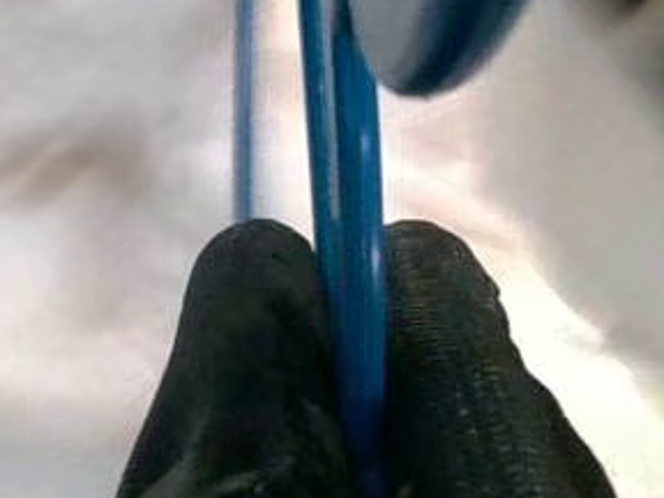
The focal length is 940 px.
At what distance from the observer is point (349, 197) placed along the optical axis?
0.073m

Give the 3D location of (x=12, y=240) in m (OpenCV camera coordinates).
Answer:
(-0.081, -0.002, 0.234)

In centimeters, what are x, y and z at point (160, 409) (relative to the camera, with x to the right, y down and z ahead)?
(-1.3, 1.2, 6.9)

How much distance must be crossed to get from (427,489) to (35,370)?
17.4 cm

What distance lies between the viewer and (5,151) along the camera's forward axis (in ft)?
0.783

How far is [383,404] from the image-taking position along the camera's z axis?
71 mm

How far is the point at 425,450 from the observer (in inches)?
2.57

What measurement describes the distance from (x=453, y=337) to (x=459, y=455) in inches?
0.46

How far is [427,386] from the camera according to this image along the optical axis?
6.9cm

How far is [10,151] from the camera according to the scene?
239 mm

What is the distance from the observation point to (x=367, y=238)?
73 millimetres

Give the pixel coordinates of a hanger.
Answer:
[330,54]

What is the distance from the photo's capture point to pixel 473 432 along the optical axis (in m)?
0.066
